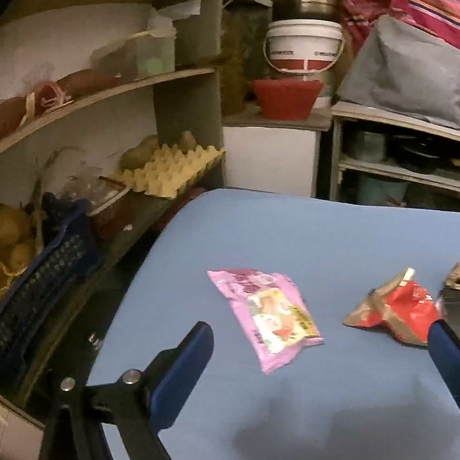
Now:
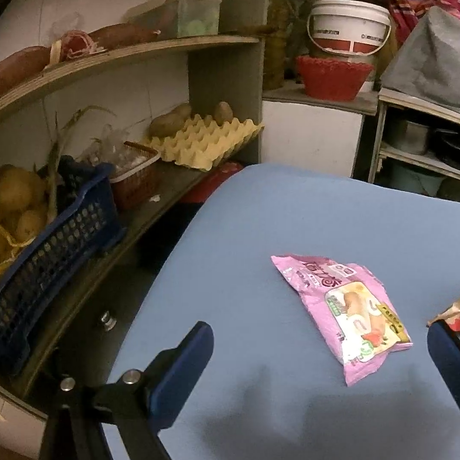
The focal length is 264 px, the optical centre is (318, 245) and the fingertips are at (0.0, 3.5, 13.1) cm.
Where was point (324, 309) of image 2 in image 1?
[245, 312]
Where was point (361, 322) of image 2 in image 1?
[273, 320]
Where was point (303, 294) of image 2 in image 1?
[231, 300]
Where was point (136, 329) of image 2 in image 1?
[109, 343]
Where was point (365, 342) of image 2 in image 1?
[276, 337]
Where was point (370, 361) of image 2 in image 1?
[282, 353]
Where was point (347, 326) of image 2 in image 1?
[261, 324]
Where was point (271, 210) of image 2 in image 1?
[215, 232]
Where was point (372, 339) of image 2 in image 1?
[282, 334]
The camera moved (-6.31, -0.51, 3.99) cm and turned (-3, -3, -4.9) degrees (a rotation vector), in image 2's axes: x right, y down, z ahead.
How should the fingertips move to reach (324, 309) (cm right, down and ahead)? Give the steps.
In image 1: (245, 312)
Lens distortion: too large to triangulate
Depth by eye ~ 19.2 cm
Right of the camera = (x - centre x) * depth / focal length = (324 - 318) * 19.2 / 264 = 0.4 cm
Down from the camera = (y - centre y) * depth / focal length = (309 - 245) * 19.2 / 264 = 4.7 cm
Offset = (right, down, depth) - fingertips = (0.4, 4.7, 19.2) - (0.0, 3.5, 13.1) = (0.4, 1.2, 6.1) cm
Between the fingers? no
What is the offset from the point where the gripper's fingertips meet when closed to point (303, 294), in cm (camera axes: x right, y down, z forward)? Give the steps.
In image 1: (231, 300)
Lens distortion: too large to triangulate
Depth by eye ~ 20.6 cm
Right of the camera = (x - centre x) * depth / focal length = (303 - 318) * 20.6 / 264 = -1.2 cm
Down from the camera = (y - centre y) * depth / focal length = (294 - 245) * 20.6 / 264 = 3.8 cm
Offset = (right, down, depth) - fingertips = (-1.2, 3.8, 20.6) - (0.0, 3.5, 13.1) = (-1.2, 0.3, 7.5) cm
Between the fingers? no
